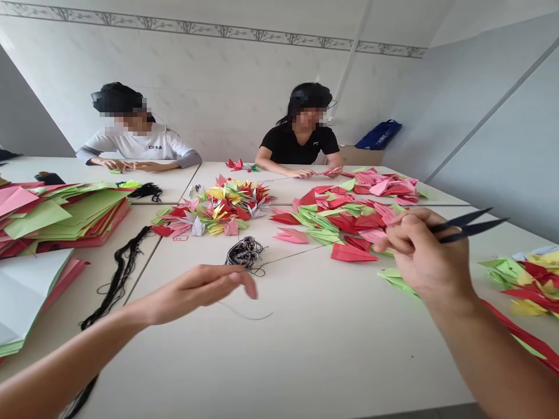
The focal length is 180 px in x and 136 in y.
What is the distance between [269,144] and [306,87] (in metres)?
0.400

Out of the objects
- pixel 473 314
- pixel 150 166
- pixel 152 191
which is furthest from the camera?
pixel 150 166

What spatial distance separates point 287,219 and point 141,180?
689mm

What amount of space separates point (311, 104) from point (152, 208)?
1025 millimetres

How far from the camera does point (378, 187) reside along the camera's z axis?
905mm

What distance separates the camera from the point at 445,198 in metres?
0.932

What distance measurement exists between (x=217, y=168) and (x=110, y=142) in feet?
2.114

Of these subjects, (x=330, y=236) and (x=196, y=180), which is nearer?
(x=330, y=236)

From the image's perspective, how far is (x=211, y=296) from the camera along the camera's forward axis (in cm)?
18.9

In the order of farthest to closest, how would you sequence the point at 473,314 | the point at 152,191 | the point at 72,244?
the point at 152,191 > the point at 72,244 > the point at 473,314

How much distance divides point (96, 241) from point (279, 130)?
1.151 m

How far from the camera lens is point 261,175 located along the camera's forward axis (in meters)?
0.978

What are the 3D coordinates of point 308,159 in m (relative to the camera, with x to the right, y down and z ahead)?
(0.187, -0.450, 1.288)

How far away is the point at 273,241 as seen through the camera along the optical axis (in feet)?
1.687

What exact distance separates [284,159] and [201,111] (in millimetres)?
1070

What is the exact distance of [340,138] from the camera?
2193mm

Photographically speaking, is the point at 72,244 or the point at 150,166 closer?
the point at 72,244

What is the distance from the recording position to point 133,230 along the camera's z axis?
486 mm

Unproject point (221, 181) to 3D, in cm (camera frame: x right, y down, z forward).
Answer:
(-24.2, -15.4, 73.3)

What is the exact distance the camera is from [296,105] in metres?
1.078

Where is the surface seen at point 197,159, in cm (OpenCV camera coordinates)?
(-48.7, -39.3, 104.5)

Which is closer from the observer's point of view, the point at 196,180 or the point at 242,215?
the point at 242,215

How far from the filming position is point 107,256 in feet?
1.312
